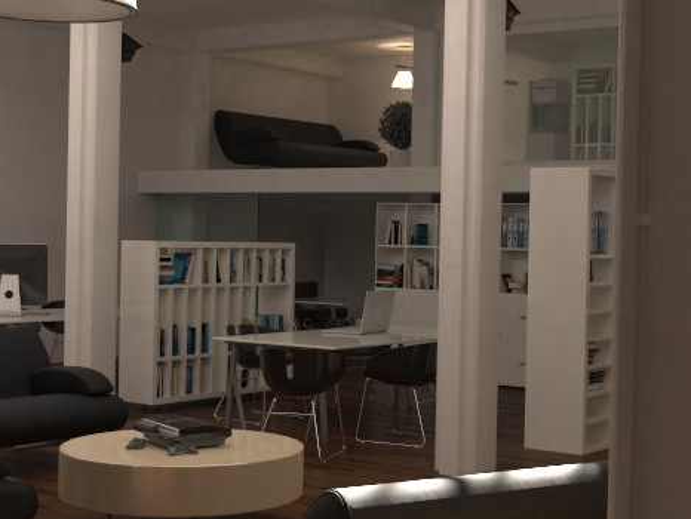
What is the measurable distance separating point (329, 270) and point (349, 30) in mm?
6441

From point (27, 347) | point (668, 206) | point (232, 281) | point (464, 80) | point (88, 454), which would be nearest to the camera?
point (668, 206)

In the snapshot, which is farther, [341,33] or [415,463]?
[341,33]

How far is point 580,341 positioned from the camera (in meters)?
12.3

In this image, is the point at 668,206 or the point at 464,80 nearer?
the point at 668,206

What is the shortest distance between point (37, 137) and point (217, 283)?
19.0 feet

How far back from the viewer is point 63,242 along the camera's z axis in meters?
20.2

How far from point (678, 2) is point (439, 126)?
15864mm

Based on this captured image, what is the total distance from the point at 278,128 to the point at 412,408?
29.2 feet

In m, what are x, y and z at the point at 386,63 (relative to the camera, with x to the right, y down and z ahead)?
(0.76, -3.64, 24.31)

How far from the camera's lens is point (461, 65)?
11025 millimetres

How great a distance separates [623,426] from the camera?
3.29 m

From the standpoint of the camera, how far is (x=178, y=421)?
8.93 meters

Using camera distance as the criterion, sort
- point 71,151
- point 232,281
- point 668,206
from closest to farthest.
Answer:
point 668,206 < point 71,151 < point 232,281

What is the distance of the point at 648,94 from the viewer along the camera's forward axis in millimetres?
3241

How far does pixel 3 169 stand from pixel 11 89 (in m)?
1.17

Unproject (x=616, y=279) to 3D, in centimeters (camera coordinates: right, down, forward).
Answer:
(69, 5, 332)

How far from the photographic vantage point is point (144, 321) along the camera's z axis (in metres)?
14.6

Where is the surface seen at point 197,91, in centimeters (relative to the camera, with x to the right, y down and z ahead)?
(-243, -278, 2189)

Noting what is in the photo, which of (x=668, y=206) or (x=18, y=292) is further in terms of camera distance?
(x=18, y=292)

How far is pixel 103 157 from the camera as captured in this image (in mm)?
14028

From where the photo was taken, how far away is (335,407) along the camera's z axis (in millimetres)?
15473

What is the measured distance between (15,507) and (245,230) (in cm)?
1307
